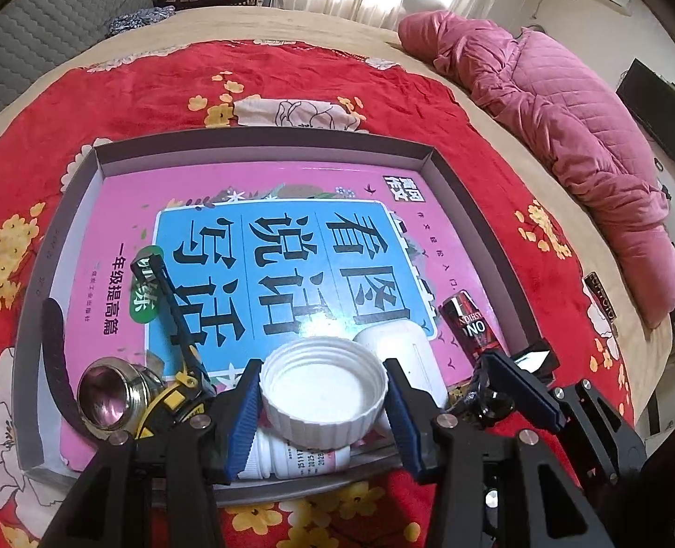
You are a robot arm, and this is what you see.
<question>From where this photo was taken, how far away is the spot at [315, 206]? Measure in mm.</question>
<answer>201 mm.</answer>
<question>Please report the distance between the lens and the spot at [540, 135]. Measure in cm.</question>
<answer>50.6 cm from the camera.</answer>
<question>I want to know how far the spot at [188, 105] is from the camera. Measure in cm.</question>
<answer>I'd say 23.8 cm.</answer>
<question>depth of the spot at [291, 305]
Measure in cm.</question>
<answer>The spot at [291, 305] sits about 15.4 cm away.</answer>
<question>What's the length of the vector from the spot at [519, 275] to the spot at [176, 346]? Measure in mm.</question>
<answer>280 mm</answer>
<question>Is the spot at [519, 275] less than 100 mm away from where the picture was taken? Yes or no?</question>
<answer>no</answer>
